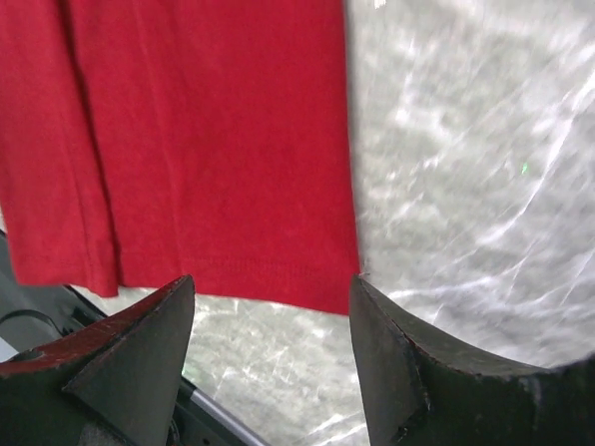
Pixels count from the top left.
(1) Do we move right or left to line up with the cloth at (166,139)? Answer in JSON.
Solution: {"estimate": "left"}
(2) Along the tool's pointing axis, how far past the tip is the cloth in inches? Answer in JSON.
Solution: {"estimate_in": 4.3}
